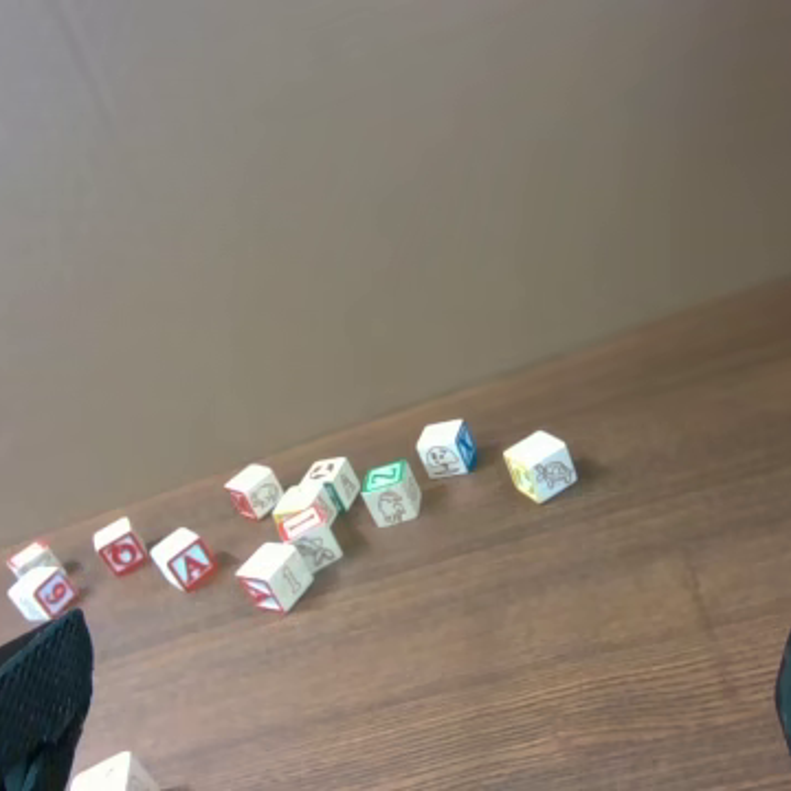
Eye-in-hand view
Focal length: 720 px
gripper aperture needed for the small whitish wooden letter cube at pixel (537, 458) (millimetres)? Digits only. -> 38
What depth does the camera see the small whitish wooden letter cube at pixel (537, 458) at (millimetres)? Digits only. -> 445
